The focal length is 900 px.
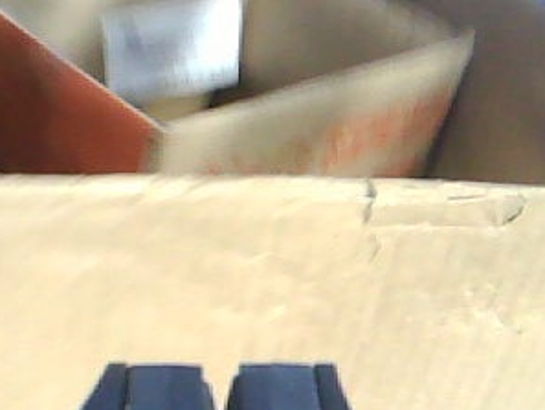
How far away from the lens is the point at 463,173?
478 mm

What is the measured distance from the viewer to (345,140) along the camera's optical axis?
1.359 feet

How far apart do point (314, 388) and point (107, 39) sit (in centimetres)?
37.6

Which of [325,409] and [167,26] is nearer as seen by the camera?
[325,409]

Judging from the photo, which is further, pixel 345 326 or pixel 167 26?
pixel 167 26

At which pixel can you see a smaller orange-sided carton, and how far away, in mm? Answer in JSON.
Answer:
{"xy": [43, 103], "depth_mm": 354}

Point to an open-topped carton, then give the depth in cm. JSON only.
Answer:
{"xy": [243, 318], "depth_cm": 24.7}

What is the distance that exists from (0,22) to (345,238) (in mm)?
193

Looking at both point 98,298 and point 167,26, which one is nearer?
point 98,298

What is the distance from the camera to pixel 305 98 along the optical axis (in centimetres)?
37.1

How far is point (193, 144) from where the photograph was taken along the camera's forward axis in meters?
0.323

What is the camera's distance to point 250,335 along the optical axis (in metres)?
0.251

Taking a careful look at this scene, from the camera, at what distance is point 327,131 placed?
0.396m

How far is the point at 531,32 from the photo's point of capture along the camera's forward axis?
0.435 metres

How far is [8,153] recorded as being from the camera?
15.20 inches

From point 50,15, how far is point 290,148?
0.463 ft

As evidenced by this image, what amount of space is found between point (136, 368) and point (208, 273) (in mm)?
129

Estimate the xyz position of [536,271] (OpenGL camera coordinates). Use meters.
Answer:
(0.080, -0.020, -0.284)

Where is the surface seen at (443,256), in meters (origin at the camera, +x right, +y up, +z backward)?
(0.049, -0.015, -0.265)
